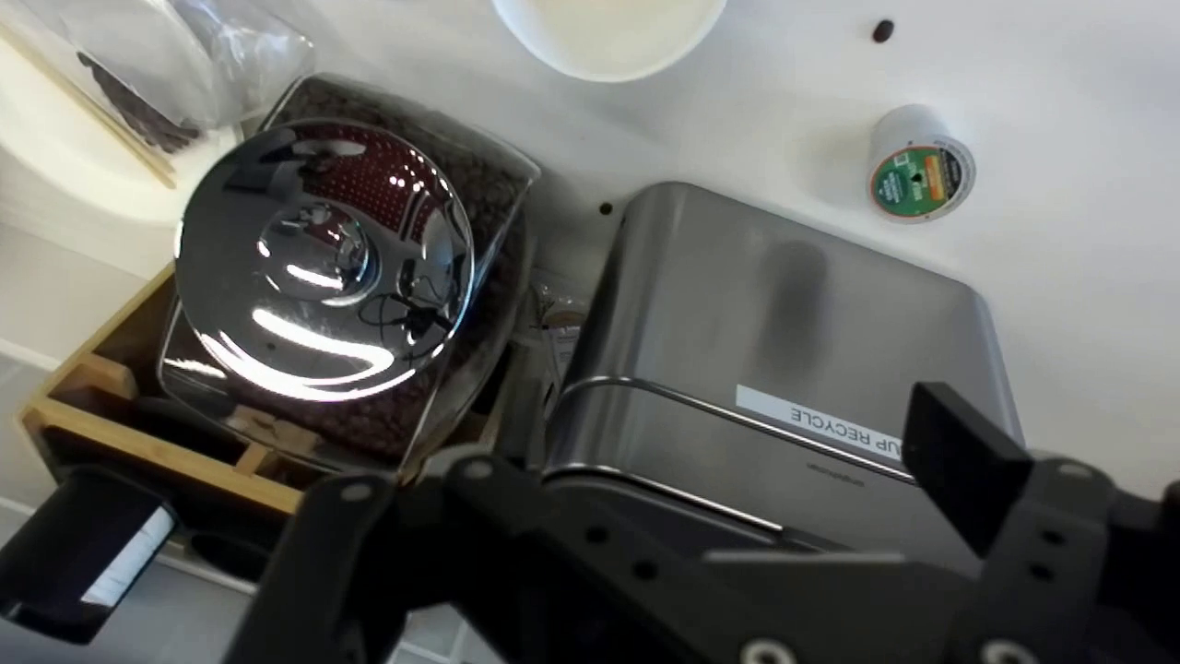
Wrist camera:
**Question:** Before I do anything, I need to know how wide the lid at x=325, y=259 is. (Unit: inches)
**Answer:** It measures about 4.9 in.

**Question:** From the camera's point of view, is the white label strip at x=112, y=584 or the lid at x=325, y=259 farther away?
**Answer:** The white label strip, I'd say.

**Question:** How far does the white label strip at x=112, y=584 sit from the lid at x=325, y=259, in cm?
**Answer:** Best guess: 25.1 cm.

